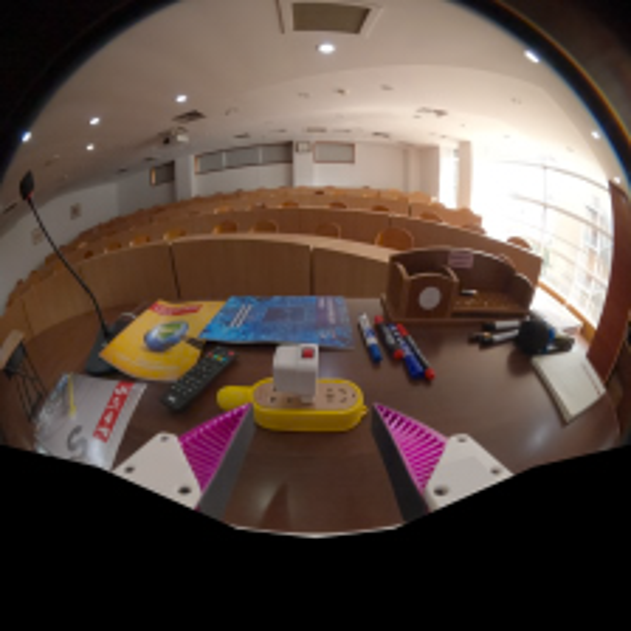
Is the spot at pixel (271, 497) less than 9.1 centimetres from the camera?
No
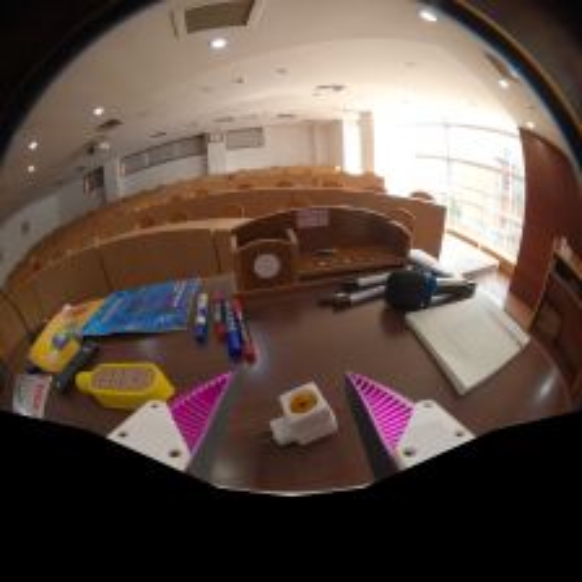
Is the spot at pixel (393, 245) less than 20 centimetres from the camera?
No
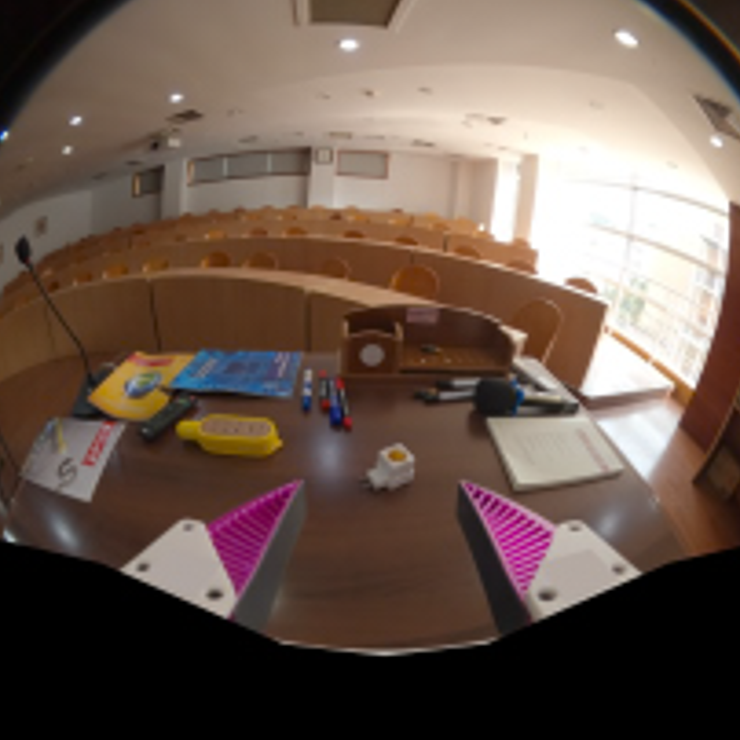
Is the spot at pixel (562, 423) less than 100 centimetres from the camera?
Yes
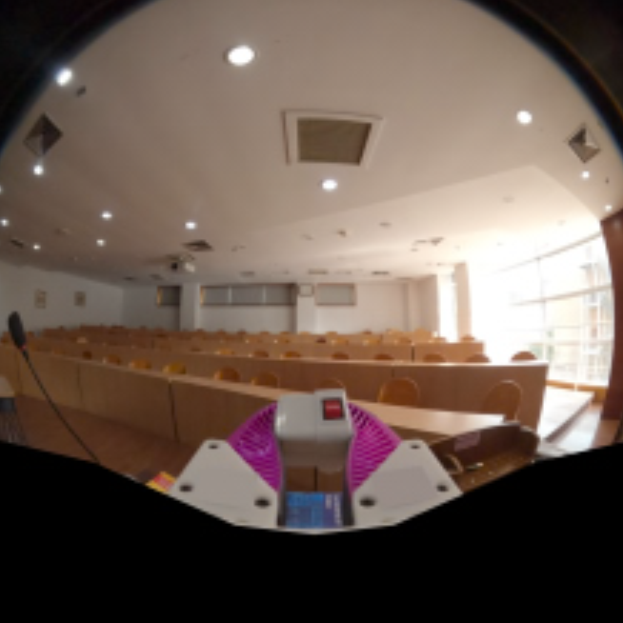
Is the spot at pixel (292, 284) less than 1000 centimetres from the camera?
Yes
